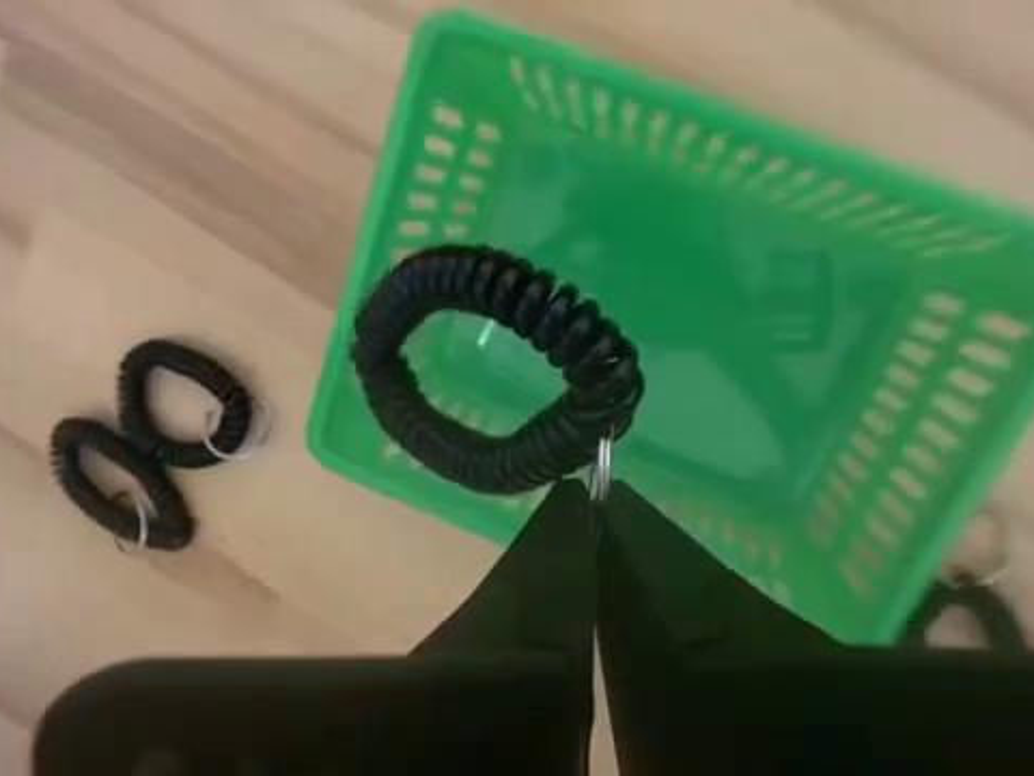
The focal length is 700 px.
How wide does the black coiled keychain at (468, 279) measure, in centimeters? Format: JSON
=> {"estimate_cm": 4.4}
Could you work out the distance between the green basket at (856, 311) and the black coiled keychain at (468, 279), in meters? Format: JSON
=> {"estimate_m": 0.141}
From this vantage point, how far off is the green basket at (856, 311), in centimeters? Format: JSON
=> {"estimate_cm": 20.0}
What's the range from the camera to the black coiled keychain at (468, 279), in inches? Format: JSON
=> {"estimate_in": 4.2}
